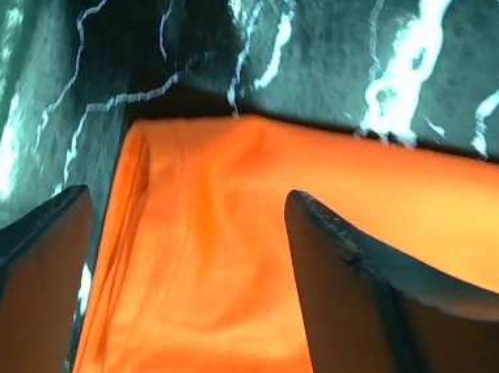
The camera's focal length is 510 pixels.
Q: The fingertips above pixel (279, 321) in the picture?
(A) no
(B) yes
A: (B) yes
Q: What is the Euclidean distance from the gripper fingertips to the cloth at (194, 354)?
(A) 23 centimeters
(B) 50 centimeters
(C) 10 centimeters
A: (C) 10 centimeters
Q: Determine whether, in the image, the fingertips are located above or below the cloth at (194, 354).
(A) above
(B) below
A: (A) above
